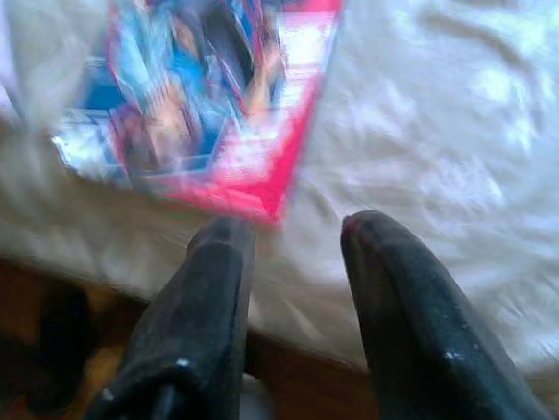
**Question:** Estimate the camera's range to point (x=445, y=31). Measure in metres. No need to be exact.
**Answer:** 0.30

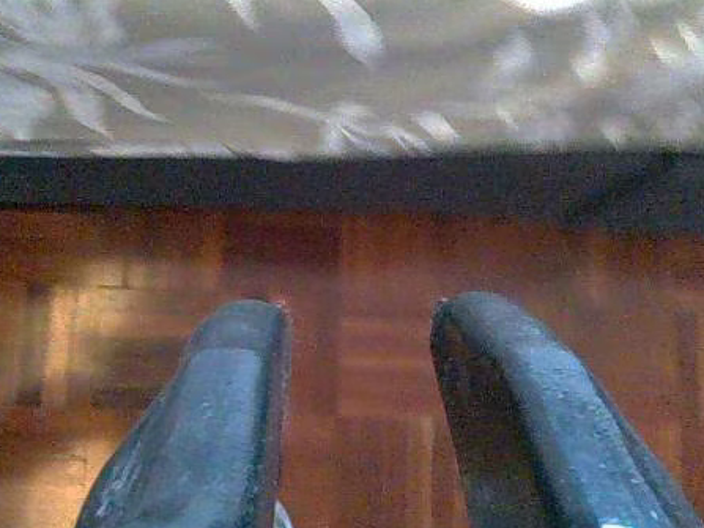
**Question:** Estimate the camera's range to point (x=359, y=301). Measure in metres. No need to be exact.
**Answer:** 0.71

